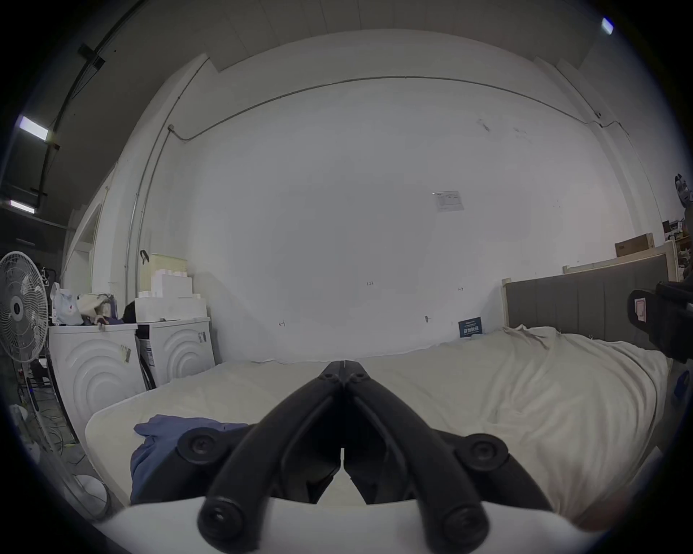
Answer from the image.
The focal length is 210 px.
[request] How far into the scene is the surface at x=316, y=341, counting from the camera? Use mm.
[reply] 1322 millimeters
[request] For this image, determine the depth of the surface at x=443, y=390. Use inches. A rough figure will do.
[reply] 23 inches
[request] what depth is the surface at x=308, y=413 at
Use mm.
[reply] 65 millimeters
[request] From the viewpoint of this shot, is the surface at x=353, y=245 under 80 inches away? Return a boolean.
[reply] true
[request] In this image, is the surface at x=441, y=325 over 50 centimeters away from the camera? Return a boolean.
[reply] true
